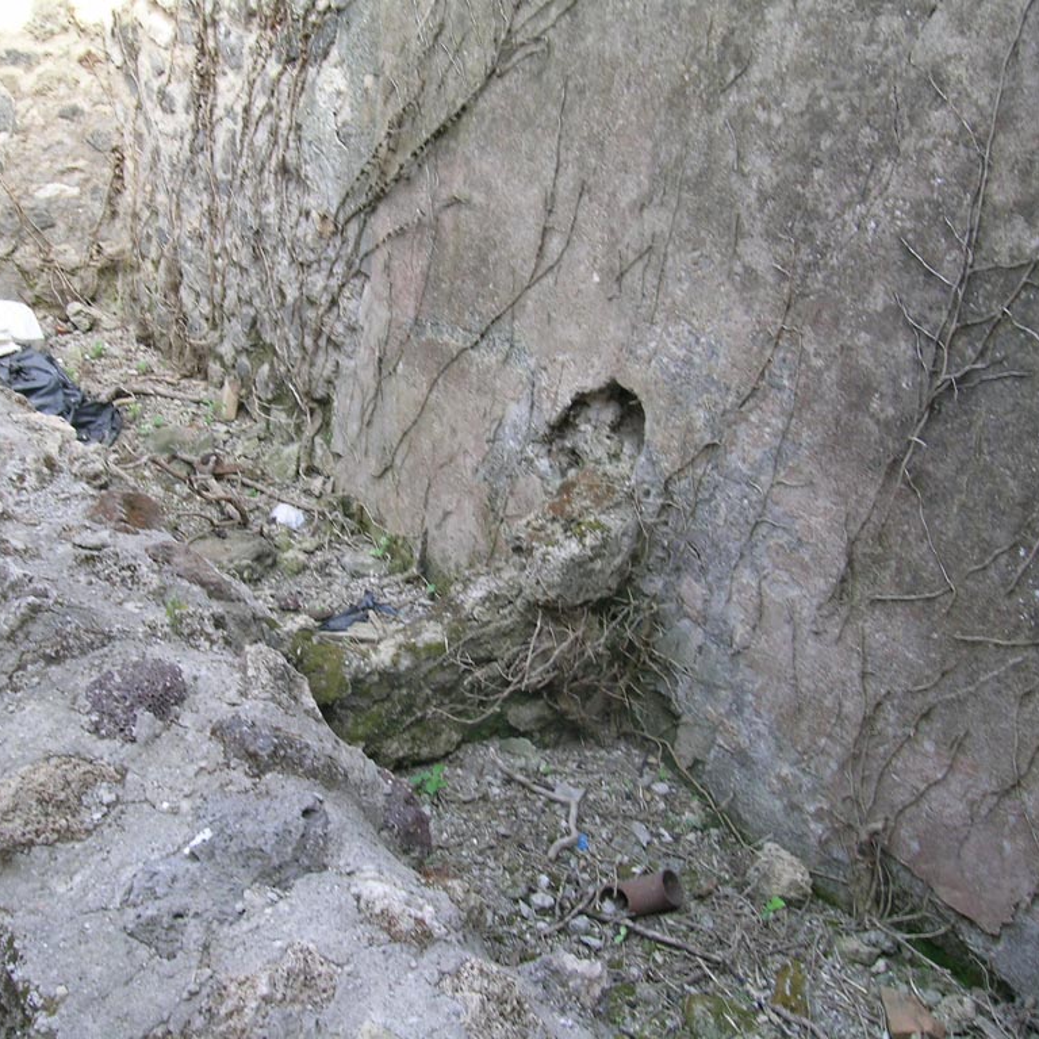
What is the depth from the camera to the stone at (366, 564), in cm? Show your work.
Edges: (340, 564), (386, 564)
True size across the line of sight ≈ 13.3 cm
Size in pixels = 386 - 340 = 46 px
Focal length ≈ 1120 px
Distance from the camera = focal length · true size / size in pixels = 1120 · 13.3 / 46 = 323.8 cm
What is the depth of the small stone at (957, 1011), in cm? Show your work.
Edges: (933, 1013), (976, 1013)
True size across the line of sight ≈ 7.3 cm
Size in pixels = 976 - 933 = 43 px
Distance from the camera = focal length · true size / size in pixels = 1120 · 7.3 / 43 = 190.1 cm
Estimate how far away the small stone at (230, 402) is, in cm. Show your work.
Edges: (232, 377), (228, 422)
True size across the line of sight ≈ 18.3 cm
Size in pixels = √((232 - 228)² + (422 - 377)²) = 45 px
Distance from the camera = focal length · true size / size in pixels = 1120 · 18.3 / 45 = 455.5 cm
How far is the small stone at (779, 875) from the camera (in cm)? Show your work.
Edges: (746, 877), (811, 877)
True size across the line of sight ≈ 12.9 cm
Size in pixels = 811 - 746 = 65 px
Distance from the camera = focal length · true size / size in pixels = 1120 · 12.9 / 65 = 222.3 cm
